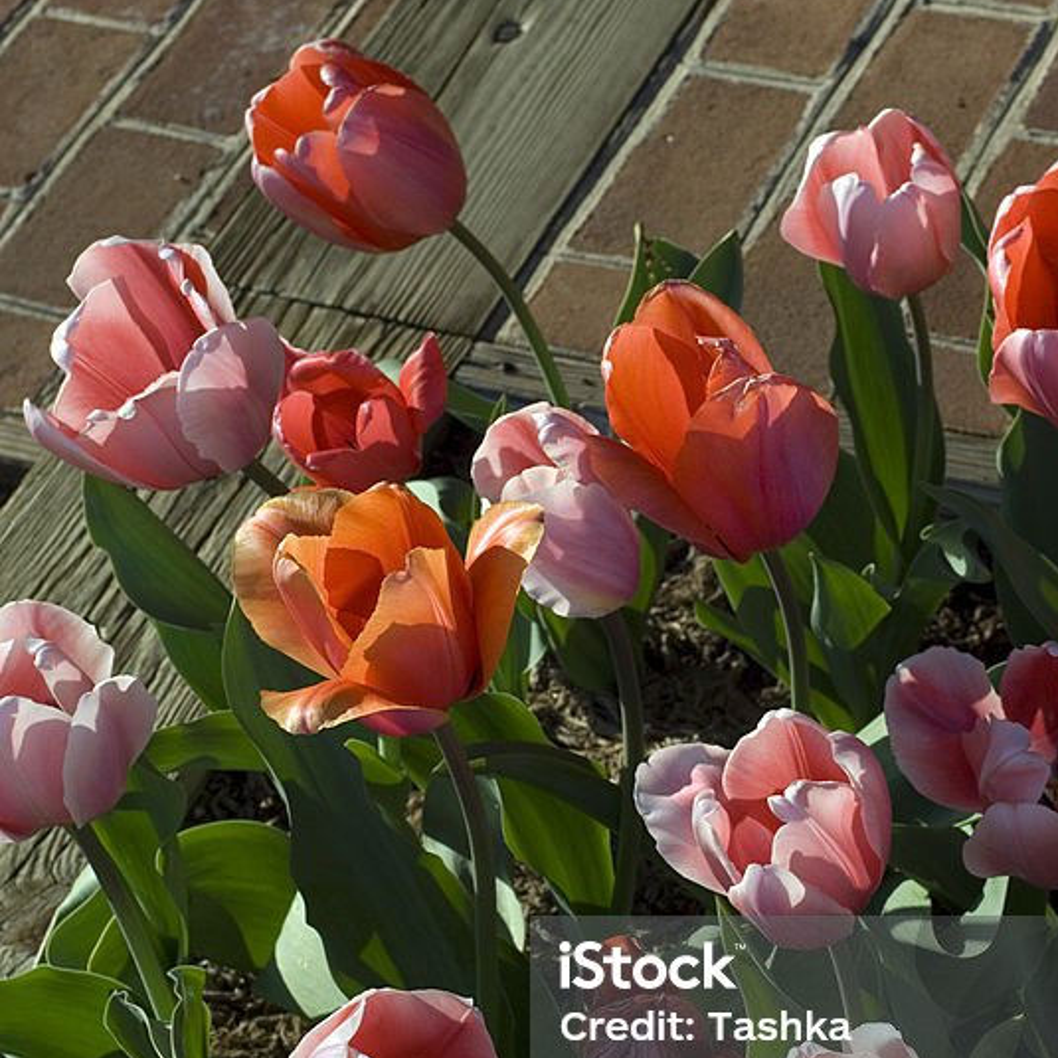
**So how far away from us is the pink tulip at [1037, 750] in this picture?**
~104 centimetres

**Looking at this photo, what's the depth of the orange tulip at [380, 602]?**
~95 centimetres

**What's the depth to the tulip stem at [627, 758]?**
~117 centimetres

